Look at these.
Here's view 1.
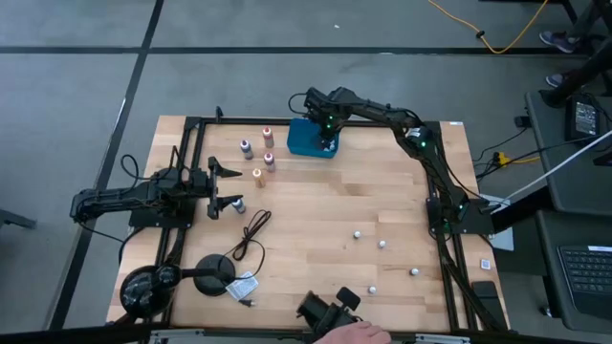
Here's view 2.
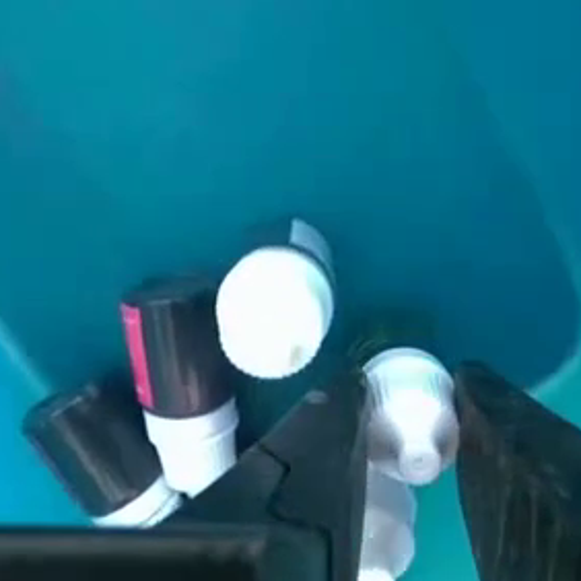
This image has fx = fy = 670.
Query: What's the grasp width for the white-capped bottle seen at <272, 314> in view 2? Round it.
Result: About 0.02 m
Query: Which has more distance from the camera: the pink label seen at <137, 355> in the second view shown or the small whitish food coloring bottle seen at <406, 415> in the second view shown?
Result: The pink label
